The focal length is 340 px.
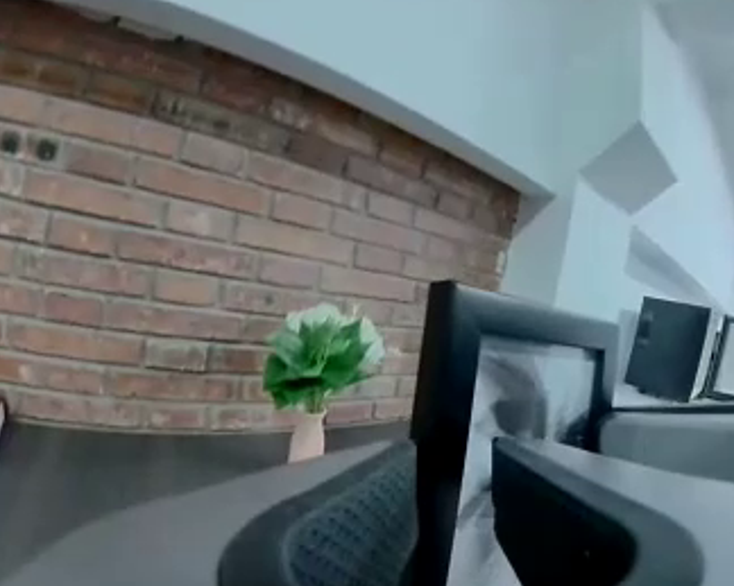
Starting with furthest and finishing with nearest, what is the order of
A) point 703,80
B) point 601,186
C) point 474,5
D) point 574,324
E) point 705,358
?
point 703,80
point 705,358
point 601,186
point 474,5
point 574,324

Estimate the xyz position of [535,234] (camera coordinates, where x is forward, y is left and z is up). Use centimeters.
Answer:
(86.8, -46.6, 16.7)

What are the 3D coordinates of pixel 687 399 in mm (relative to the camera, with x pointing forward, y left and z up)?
(1085, -1410, -519)

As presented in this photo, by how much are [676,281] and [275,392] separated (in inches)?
100.91

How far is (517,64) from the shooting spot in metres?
0.679

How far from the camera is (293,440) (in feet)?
1.852

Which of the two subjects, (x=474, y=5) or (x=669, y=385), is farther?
(x=669, y=385)

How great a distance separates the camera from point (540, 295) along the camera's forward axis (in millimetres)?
837

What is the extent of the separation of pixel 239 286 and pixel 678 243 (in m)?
2.059

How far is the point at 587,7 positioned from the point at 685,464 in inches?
49.55

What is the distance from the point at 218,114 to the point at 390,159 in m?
0.362

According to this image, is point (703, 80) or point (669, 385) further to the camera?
point (703, 80)

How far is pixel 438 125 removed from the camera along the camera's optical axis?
24.46 inches

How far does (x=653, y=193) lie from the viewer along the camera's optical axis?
84.0 centimetres

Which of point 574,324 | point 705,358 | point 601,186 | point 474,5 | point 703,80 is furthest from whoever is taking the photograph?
point 703,80

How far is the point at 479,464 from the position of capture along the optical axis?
0.346 feet

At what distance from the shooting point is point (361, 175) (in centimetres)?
71.6

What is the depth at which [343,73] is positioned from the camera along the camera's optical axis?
0.519 m

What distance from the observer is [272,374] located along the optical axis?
45.6 cm

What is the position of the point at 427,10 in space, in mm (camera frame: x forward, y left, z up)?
(552, -89, 560)

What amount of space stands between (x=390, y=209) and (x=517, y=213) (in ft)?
1.423

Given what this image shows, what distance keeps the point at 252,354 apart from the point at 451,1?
0.829 metres

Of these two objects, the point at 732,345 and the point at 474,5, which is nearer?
the point at 474,5
